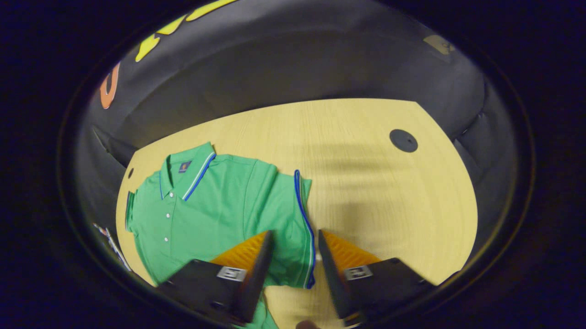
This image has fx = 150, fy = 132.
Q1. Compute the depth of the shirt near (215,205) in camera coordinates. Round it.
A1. 7 inches or so.

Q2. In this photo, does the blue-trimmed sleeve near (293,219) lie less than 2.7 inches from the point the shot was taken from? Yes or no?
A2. No.

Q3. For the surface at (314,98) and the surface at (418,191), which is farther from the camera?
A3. I'd go with the surface at (314,98).

